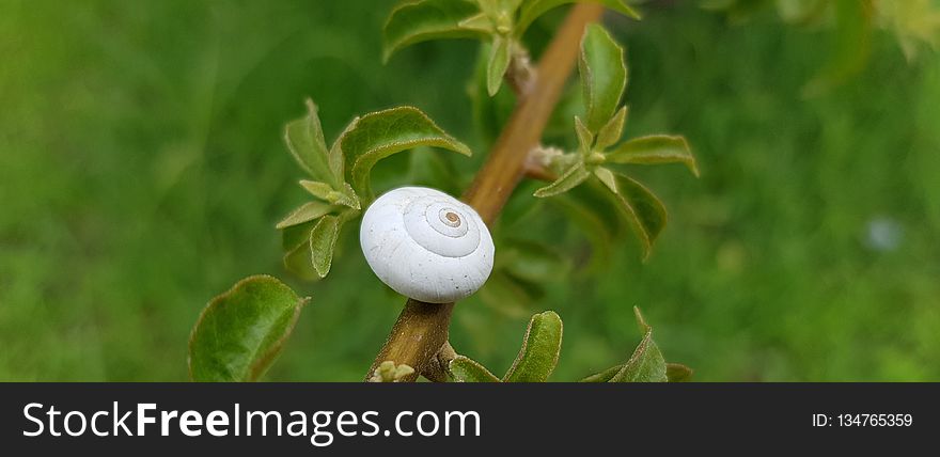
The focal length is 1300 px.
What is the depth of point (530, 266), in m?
0.180
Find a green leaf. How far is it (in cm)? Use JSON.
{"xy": [390, 141], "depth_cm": 13.5}
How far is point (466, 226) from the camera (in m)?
0.133
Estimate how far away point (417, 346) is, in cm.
13.0
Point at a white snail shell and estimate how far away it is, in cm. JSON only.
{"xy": [426, 245], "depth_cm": 13.2}
